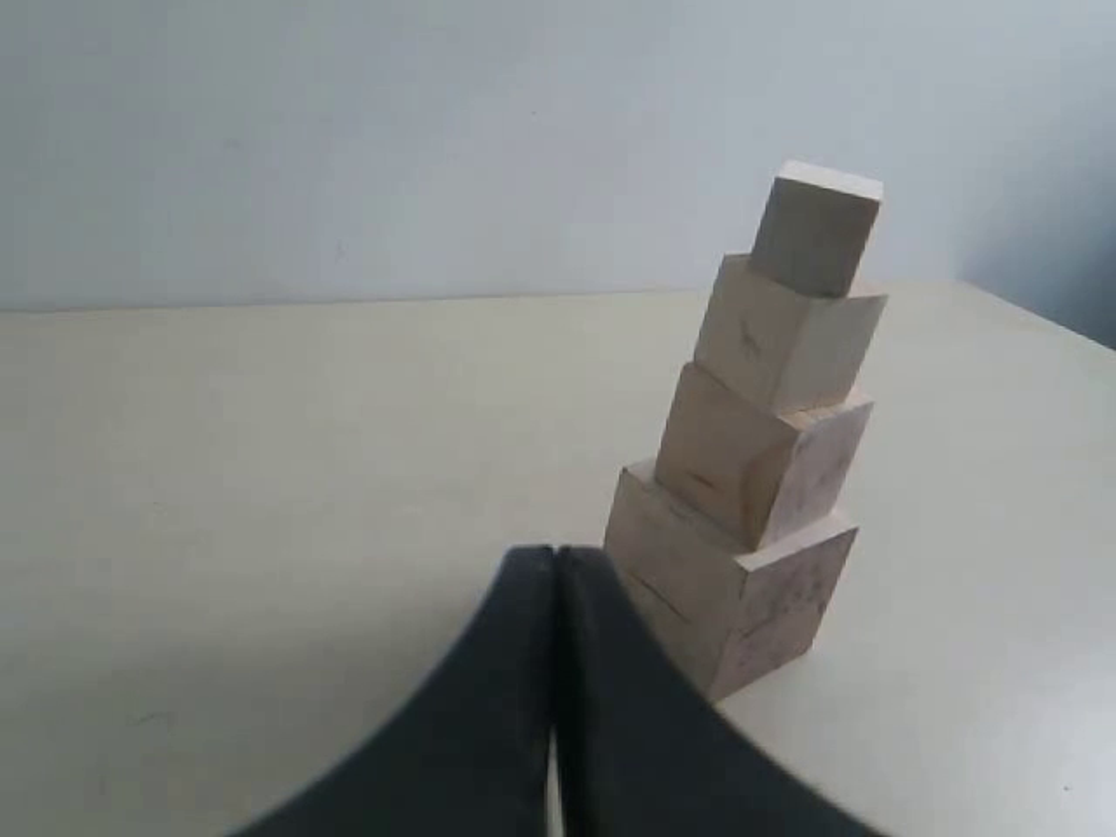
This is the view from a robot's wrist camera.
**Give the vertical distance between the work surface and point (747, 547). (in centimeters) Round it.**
8

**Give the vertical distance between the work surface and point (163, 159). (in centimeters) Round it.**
11

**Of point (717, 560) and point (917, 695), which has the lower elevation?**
point (917, 695)

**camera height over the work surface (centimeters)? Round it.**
28

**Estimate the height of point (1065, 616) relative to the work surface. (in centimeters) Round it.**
0

